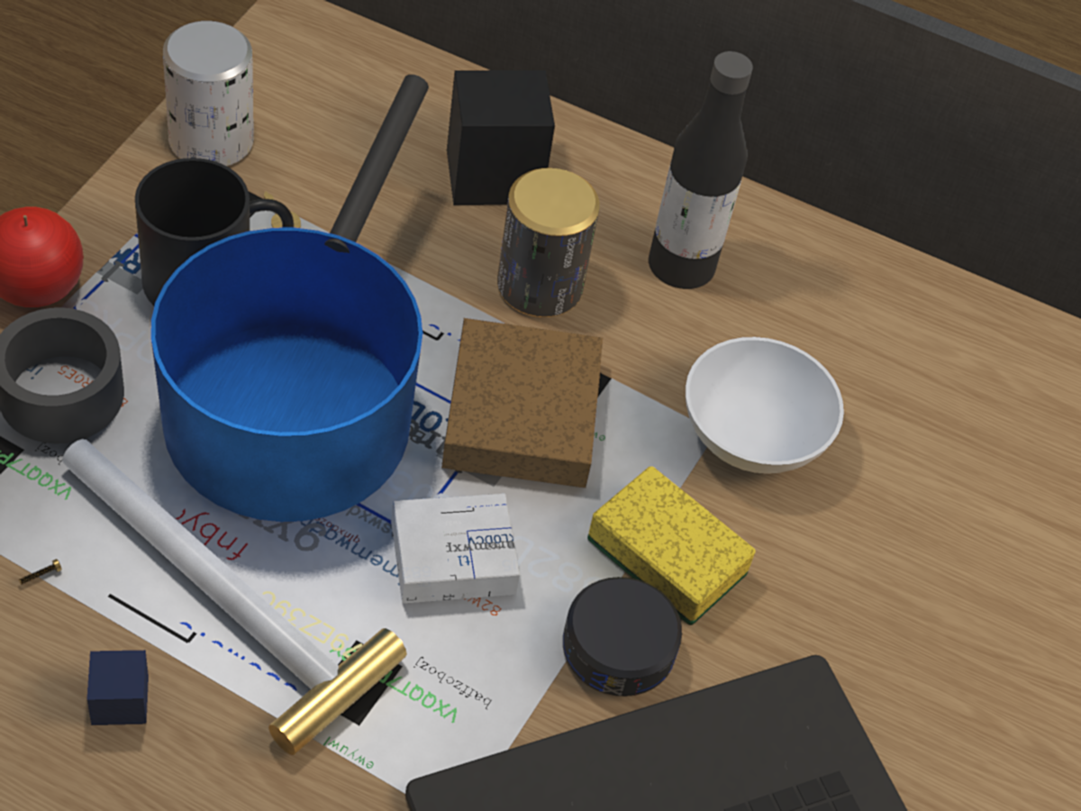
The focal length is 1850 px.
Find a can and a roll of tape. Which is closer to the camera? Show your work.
Can: at (209, 92), depth ≈ 154.1 cm
Roll of tape: at (71, 407), depth ≈ 139.4 cm
Depths: 139.4 < 154.1
Closer to the camera: roll of tape
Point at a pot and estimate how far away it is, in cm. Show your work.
Location: (293, 357)
Edge pixels: (160, 293), (415, 299)
Size in the image = √((415 − 160)² + (299 − 293)²) = 255 px
Actual size ≈ 19.1 cm
Distance = focal length × actual size ÷ size in the image = 1850 × 19.1 ÷ 255 = 138.6 cm
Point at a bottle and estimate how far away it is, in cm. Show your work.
Location: (703, 181)
Edge pixels: (671, 161), (740, 178)
Size in the image = √((740 − 671)² + (178 − 161)²) = 71 px
Actual size ≈ 5.8 cm
Distance = focal length × actual size ÷ size in the image = 1850 × 5.8 ÷ 71 = 151.1 cm
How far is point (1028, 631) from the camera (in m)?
1.421
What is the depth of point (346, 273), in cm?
145.6
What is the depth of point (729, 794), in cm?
129.5
